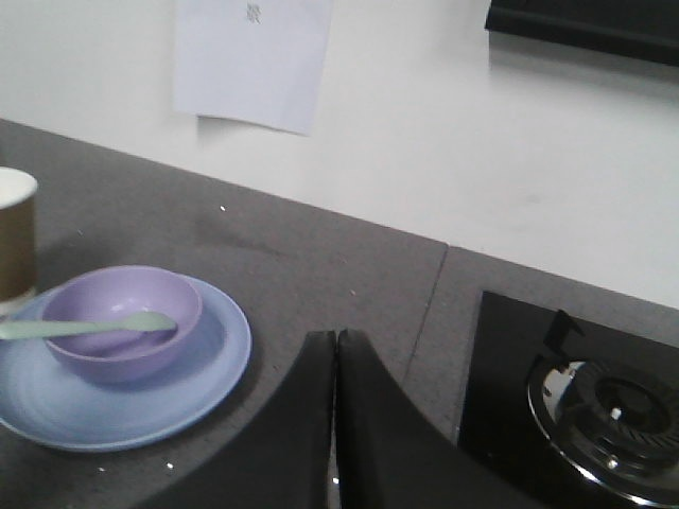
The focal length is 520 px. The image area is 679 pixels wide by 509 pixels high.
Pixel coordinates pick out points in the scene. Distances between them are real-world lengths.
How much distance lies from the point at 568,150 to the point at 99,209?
624mm

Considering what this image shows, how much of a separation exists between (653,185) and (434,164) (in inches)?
10.50

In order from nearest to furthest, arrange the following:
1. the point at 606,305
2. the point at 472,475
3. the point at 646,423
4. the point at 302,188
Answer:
the point at 472,475, the point at 646,423, the point at 606,305, the point at 302,188

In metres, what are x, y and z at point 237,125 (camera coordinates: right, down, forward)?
(-0.166, -0.184, 0.798)

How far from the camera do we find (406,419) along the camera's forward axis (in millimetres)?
80

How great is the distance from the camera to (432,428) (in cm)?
7.9

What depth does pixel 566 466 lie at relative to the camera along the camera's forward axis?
1.488ft

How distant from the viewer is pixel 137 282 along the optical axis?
53.7 cm

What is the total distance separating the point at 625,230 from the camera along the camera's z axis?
684 millimetres

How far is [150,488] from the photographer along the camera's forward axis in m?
0.387

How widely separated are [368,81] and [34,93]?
0.600 metres

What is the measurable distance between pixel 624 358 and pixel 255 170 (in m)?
0.564

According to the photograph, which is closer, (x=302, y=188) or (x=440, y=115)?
(x=440, y=115)

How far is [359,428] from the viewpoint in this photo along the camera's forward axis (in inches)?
3.07

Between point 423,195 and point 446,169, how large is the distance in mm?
52

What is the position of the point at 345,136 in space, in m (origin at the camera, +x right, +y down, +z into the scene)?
(0.000, -0.157, 0.750)

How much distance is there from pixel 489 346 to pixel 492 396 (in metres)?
0.075

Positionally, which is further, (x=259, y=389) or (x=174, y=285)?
(x=174, y=285)

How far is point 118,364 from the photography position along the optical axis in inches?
16.33

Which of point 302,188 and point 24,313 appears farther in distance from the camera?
point 302,188

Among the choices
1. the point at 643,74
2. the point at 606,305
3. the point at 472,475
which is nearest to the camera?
the point at 472,475

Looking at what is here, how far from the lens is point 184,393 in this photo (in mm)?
460

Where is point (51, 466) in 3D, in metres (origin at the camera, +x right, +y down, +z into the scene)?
(-0.219, 0.164, 0.392)
